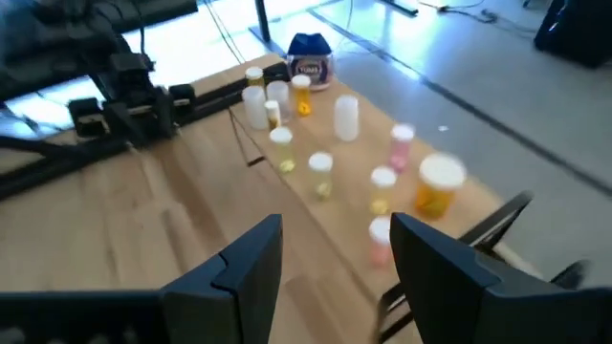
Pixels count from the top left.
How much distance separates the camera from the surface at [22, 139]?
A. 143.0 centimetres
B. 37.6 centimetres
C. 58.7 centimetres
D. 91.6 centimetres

C.

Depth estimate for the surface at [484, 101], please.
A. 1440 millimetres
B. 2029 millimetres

B.

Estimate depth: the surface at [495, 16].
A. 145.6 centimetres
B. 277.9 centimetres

B.

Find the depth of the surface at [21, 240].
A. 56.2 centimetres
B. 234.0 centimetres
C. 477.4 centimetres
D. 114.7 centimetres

A.

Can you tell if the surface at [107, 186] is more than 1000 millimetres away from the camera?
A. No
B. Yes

A.

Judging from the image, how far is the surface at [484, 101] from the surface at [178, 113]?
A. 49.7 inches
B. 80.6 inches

B.

